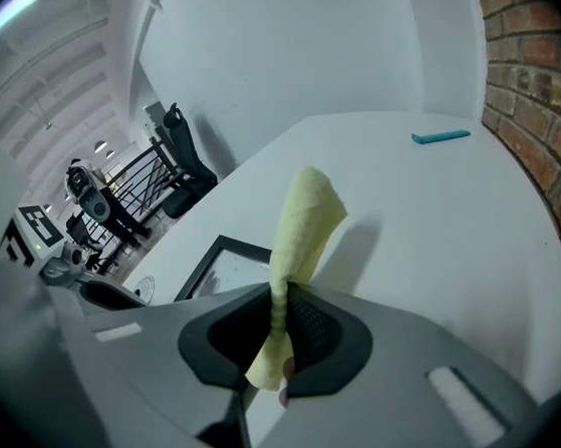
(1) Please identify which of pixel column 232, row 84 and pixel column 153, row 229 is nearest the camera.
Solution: pixel column 232, row 84
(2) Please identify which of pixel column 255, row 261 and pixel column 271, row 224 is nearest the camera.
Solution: pixel column 255, row 261
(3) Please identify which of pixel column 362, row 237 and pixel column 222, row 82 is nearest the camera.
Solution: pixel column 362, row 237
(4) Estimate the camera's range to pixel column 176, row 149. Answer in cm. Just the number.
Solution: 120.1
